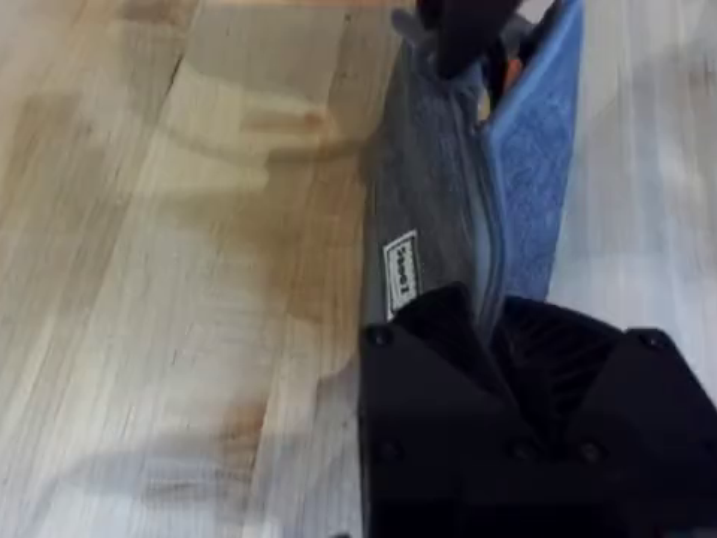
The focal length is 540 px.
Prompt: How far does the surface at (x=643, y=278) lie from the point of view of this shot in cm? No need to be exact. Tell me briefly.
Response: Estimated at 31 cm.

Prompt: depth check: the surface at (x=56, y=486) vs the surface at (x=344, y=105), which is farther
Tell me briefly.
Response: The surface at (x=344, y=105), it's more distant.

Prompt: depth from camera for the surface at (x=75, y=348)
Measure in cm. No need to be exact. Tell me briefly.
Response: Maybe 26 cm.

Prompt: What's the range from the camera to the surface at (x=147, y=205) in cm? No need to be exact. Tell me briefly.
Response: 29 cm or so.

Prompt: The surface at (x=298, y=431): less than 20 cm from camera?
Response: no

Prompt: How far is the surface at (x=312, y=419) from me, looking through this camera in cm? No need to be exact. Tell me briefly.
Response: Close to 26 cm.

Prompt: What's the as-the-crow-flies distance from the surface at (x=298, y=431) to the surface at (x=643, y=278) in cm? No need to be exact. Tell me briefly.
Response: About 21 cm, straight-line.

